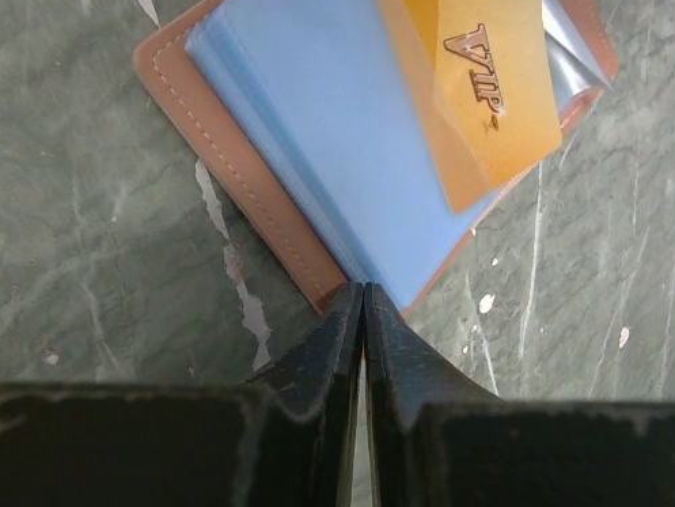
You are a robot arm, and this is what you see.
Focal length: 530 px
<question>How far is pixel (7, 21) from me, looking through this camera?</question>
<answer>10.3 cm</answer>
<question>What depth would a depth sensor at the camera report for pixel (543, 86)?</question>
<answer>16.8 cm</answer>
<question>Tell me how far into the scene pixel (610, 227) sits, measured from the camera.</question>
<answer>23.3 cm</answer>
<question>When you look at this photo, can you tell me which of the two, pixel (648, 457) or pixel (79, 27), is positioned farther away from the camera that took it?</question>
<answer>pixel (79, 27)</answer>
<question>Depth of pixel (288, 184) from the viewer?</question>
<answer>13.0 cm</answer>
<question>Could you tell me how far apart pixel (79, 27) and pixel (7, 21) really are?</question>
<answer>1.2 cm</answer>
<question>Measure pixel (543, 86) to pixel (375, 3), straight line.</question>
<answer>6.6 cm</answer>
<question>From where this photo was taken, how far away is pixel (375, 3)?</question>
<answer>13.8 cm</answer>
